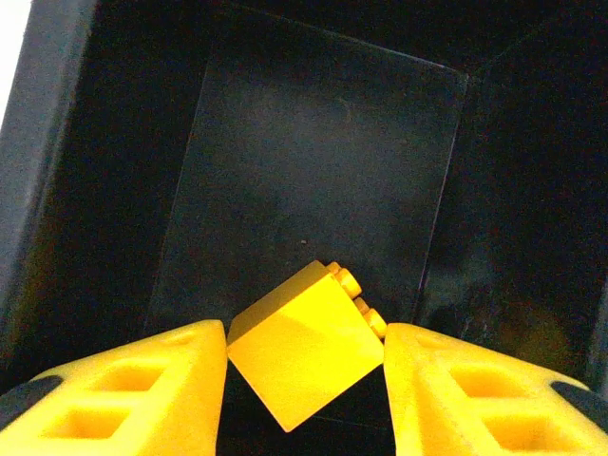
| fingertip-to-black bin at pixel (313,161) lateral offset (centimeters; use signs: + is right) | +0.2 |
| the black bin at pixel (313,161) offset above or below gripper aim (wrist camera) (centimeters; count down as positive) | -2.5 |
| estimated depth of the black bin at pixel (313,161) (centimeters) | 13.9 |
